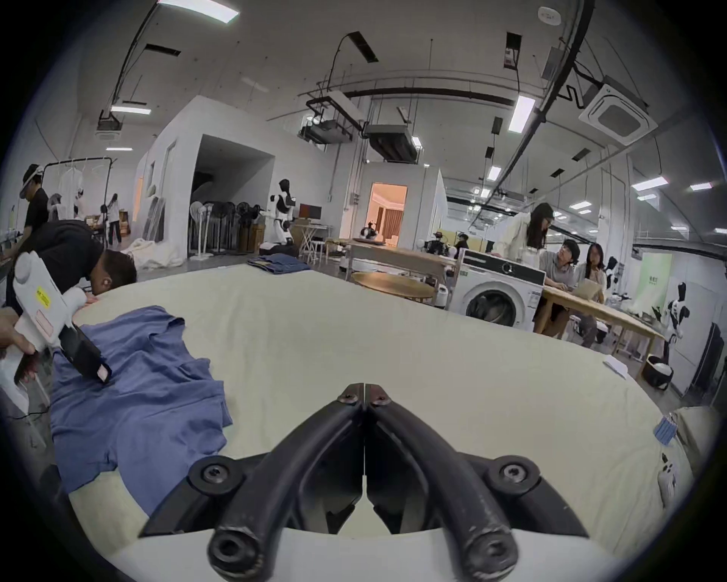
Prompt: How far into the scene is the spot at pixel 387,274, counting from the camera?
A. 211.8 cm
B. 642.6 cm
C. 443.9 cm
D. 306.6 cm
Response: A.

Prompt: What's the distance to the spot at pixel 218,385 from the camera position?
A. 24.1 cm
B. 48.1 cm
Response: A.

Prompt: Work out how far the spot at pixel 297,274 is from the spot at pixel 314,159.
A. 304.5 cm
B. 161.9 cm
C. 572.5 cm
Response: C.

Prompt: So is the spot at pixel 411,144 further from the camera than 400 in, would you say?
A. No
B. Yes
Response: A.

